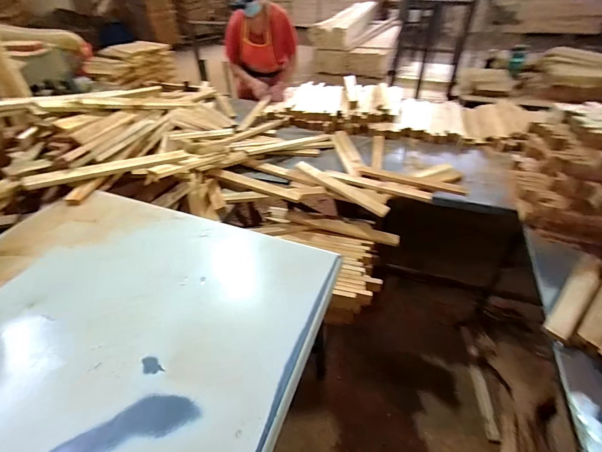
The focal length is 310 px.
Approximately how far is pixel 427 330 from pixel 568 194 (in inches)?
36.34

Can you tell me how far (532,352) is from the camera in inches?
56.66

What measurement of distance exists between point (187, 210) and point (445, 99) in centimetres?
195.5

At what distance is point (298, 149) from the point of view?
1683mm

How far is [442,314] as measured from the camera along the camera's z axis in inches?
67.13

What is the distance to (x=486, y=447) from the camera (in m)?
1.254

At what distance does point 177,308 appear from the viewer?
0.685 meters

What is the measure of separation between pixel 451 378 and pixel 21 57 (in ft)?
8.996

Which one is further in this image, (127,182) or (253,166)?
(253,166)

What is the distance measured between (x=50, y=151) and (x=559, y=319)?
68.04 inches

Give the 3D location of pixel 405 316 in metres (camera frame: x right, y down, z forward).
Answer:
(0.623, 0.537, 1.859)

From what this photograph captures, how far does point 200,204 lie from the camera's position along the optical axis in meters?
1.287

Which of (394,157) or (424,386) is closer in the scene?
(424,386)

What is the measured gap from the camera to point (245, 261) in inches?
31.41

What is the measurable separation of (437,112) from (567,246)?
3.097 feet

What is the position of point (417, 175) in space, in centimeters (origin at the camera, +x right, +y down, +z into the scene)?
(52.5, -22.6, 140.1)

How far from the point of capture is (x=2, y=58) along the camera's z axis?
4.800 feet

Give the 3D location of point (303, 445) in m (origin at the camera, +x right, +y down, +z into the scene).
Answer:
(0.010, 0.875, 1.240)

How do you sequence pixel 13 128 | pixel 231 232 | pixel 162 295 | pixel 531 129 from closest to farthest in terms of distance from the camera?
1. pixel 162 295
2. pixel 231 232
3. pixel 13 128
4. pixel 531 129

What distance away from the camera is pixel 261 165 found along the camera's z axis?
151.4cm

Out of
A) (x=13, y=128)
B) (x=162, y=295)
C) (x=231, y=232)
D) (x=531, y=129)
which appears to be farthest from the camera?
(x=531, y=129)

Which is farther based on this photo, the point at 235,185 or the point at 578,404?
the point at 235,185

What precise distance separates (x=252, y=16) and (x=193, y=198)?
1.386 metres
